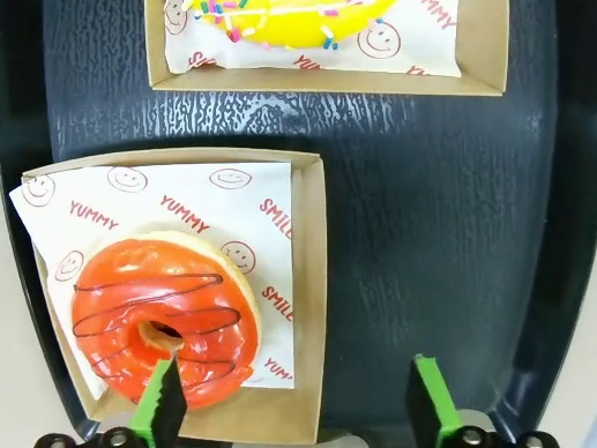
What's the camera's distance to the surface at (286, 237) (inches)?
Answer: Its depth is about 6.7 in.
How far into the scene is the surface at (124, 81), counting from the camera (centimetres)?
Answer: Roughly 17.5 cm from the viewpoint.
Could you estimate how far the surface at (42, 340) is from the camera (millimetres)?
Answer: It's about 194 mm away.
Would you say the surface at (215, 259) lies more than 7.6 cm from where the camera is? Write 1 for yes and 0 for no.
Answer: 1
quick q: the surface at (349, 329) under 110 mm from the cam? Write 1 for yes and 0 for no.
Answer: 0
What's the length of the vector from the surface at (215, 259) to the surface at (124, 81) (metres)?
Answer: approx 0.094 m
